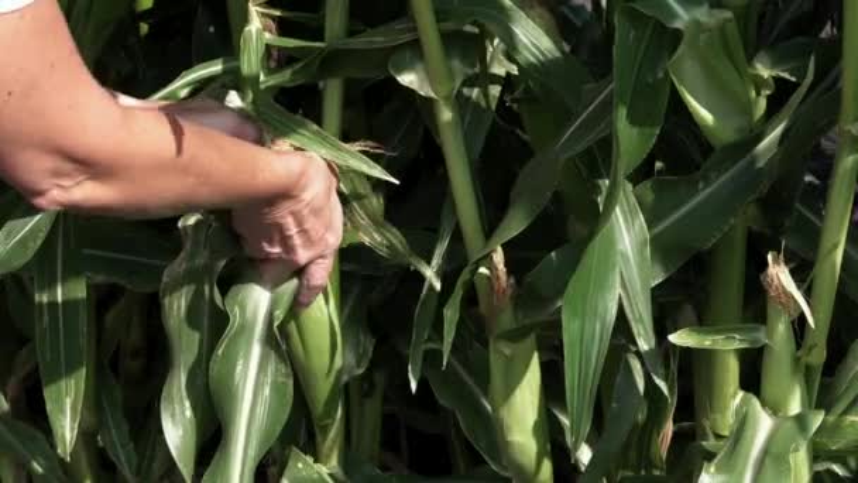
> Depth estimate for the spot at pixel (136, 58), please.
1.99 m
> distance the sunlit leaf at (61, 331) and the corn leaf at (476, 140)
0.47 m
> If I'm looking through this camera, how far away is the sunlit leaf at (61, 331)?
1.85 m
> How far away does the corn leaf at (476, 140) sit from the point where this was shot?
1.75 m
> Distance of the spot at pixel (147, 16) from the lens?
2.00 m
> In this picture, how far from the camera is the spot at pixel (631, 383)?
1.81 m
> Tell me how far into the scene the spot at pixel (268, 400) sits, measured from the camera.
1.78 m
